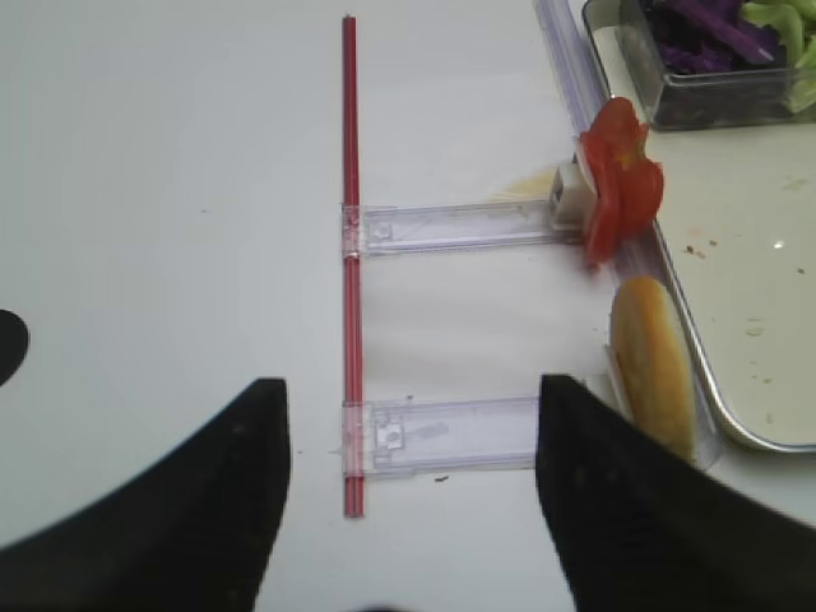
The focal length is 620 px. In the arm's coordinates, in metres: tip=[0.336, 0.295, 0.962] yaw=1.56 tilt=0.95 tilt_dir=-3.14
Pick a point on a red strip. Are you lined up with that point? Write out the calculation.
Red strip: at (355, 483)
Where the gripper would land if lowered straight down: (419, 575)
Offset right in the picture ≈ -0.031 m
Offset up in the picture ≈ 0.043 m
Picture right, in the arm's axes = (cos(yaw), sin(yaw)) = (cos(1.56), sin(1.56)) = (0.011, 1.000)
Picture up, in the arm's axes = (-sin(yaw), cos(yaw)) = (-1.000, 0.011)
Move = offset right · picture right + offset up · picture up = -0.031 · (0.011, 1.000) + 0.043 · (-1.000, 0.011) = (-0.043, -0.031) m
Target = tip + move = (0.336, 0.295) + (-0.043, -0.031) = (0.293, 0.264) m
Distance to move = √((-0.043)² + (-0.031)²) = 0.053 m
Lined up (within 0.02 m)? 0.053 ≥ 0.02, so no
